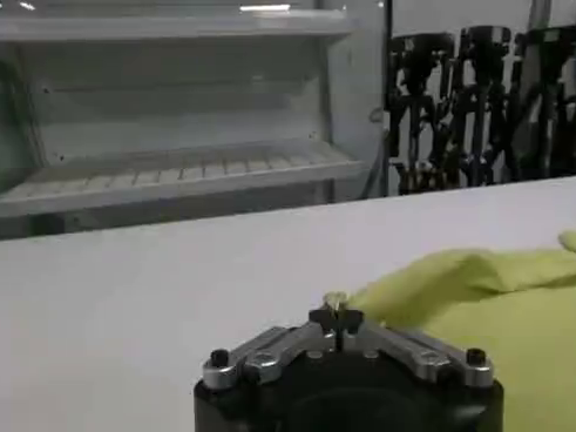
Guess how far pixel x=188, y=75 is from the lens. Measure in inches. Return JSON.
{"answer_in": 48.6}

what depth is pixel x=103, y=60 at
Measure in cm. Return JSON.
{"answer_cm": 117.0}

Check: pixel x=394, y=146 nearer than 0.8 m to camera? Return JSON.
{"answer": false}

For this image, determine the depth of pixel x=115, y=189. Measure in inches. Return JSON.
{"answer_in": 37.1}

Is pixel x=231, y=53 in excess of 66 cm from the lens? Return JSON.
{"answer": true}

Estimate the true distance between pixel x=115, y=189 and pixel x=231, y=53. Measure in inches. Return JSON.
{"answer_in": 23.2}

